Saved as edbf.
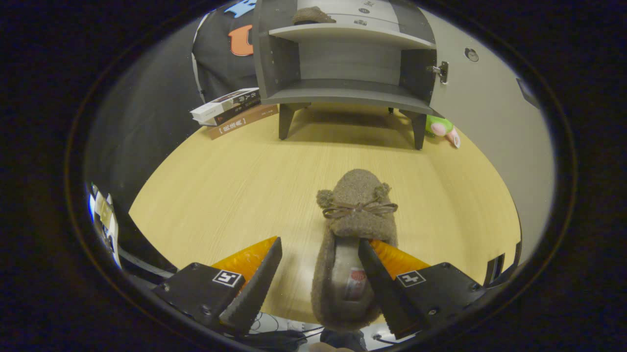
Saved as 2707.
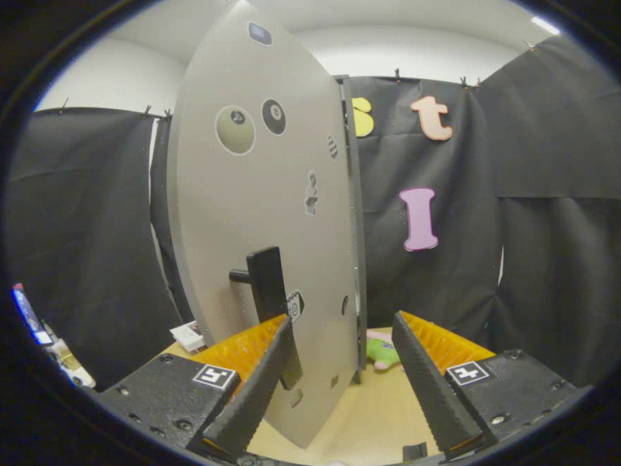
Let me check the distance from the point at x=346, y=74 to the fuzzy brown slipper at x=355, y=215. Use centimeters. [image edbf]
approx 51.0 centimetres
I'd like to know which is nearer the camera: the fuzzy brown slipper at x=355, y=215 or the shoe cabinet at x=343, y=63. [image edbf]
The fuzzy brown slipper is the nearer one.
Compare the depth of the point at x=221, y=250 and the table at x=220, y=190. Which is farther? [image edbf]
That would be the table at x=220, y=190.
